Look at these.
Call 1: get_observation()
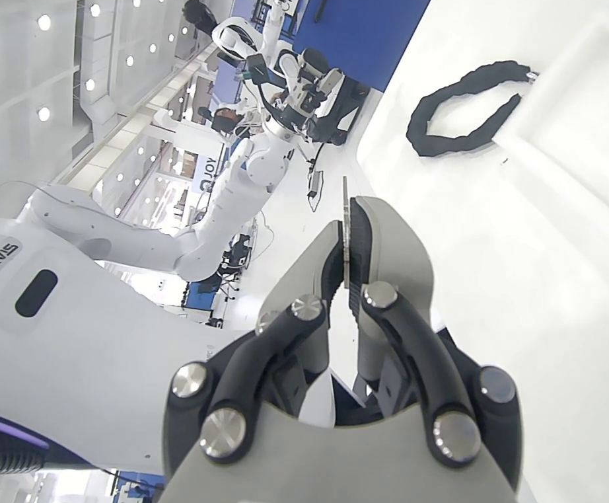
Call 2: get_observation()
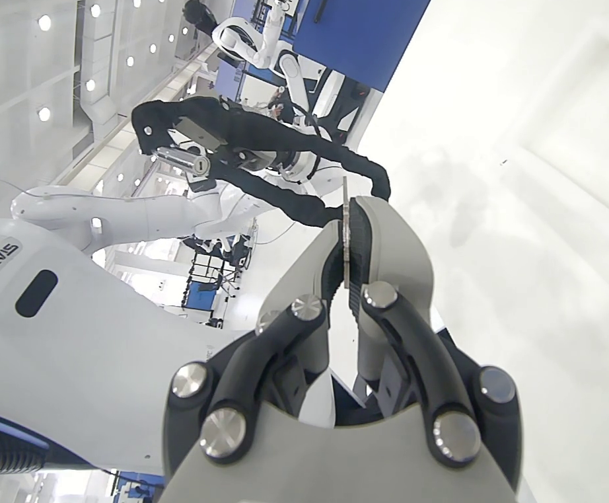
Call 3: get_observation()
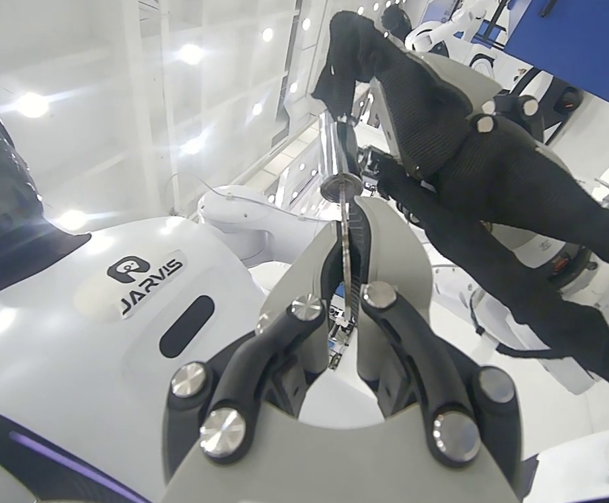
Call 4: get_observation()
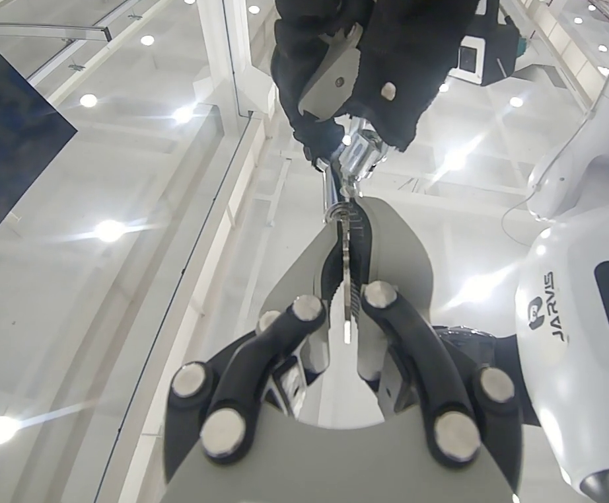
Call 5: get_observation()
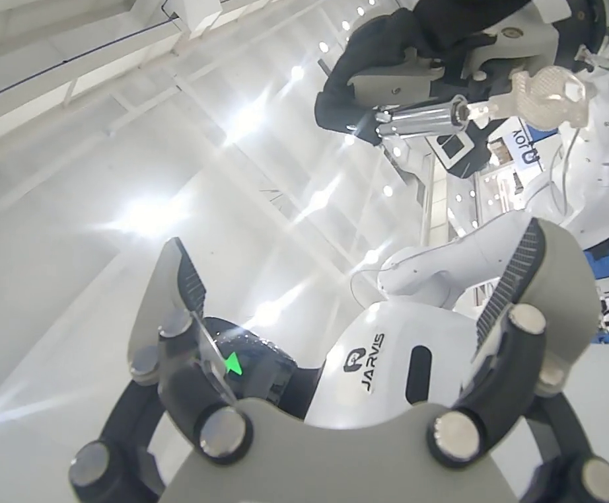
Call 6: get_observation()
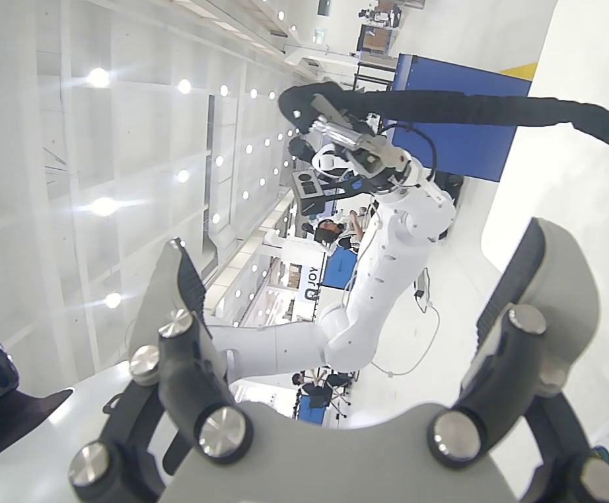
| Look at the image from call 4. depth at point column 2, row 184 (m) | 2.65 |
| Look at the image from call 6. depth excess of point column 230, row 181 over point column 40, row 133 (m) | 3.00 |
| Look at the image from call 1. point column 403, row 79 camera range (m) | 0.67 |
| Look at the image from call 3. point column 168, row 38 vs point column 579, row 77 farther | point column 168, row 38 |
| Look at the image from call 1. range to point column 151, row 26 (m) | 5.33 |
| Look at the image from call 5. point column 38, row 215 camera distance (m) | 2.89 |
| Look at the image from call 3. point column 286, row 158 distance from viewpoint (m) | 5.84 |
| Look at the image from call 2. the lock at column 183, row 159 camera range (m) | 0.32 |
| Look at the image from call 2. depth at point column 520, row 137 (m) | 0.31 |
